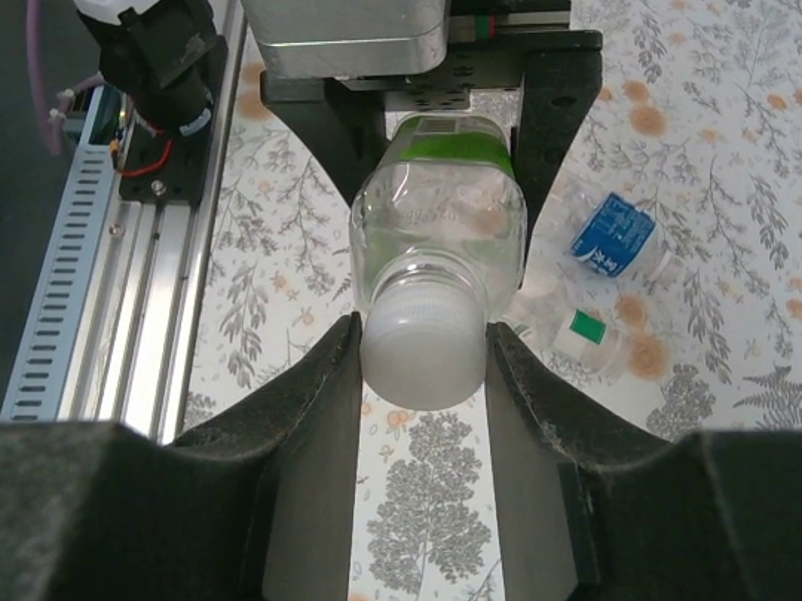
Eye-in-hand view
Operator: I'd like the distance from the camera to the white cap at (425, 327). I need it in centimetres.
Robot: Measured from the camera, the white cap at (425, 327) is 13.4 centimetres away.
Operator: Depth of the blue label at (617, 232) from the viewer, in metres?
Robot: Seen from the camera, the blue label at (617, 232) lies at a depth of 0.486 metres.
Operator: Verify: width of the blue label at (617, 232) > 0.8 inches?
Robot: Yes.
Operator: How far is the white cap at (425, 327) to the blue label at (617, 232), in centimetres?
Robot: The distance separating the white cap at (425, 327) and the blue label at (617, 232) is roughly 38.7 centimetres.
